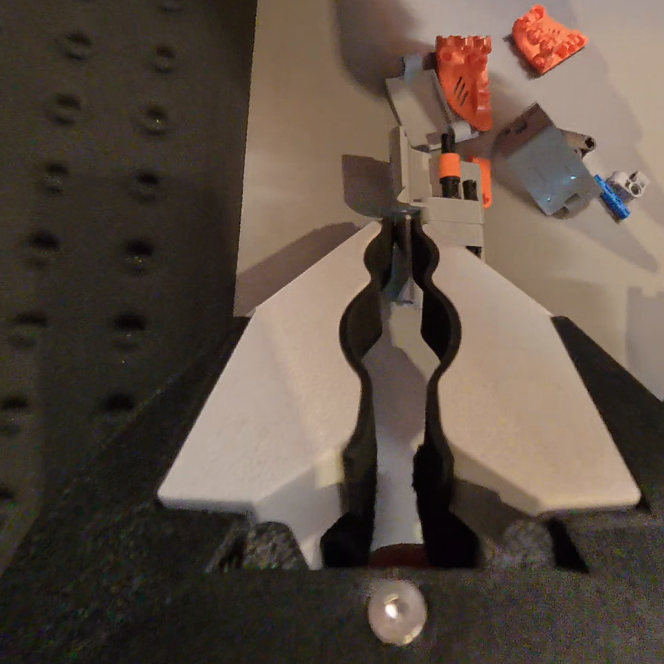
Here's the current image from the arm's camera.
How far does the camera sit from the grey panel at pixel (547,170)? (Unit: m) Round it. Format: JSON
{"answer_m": 0.19}
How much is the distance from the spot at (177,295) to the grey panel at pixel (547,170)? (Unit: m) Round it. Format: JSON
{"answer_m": 0.15}
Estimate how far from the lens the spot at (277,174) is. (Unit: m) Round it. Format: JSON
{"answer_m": 0.18}
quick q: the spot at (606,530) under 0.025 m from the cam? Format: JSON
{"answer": false}
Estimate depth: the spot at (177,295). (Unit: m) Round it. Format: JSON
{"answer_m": 0.15}
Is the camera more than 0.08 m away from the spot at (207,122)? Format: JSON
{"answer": true}
